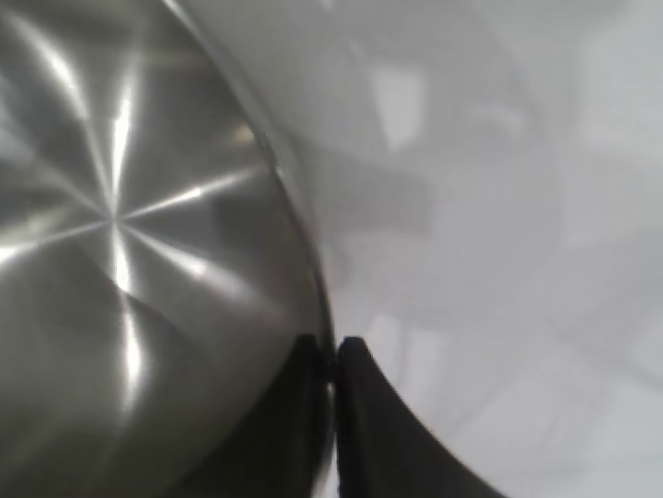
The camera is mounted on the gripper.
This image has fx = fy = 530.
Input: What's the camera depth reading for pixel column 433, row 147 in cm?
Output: Close to 18.8cm.
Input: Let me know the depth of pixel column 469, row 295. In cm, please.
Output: 20.0cm or so.
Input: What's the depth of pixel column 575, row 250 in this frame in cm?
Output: Approximately 18.6cm.
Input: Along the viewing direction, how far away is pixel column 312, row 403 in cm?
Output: Estimated at 9.1cm.
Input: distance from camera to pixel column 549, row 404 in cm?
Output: It's 20.5cm away.
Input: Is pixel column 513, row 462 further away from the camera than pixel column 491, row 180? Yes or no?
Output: Yes.
